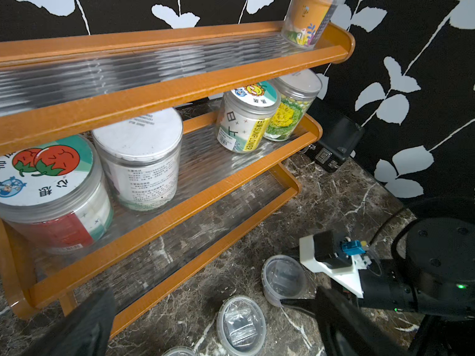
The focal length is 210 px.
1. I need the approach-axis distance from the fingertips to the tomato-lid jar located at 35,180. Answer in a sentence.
Along where the gripper points, the separation between its tips and the tomato-lid jar located at 35,180 is 0.080 meters.
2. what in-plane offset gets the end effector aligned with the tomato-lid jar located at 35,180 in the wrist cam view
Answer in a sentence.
Lining the jaws up with the tomato-lid jar located at 35,180 requires a translation of 0.137 meters left and 0.016 meters up.
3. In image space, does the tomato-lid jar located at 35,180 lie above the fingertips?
Yes.
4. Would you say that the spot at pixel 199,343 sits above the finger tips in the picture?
No.
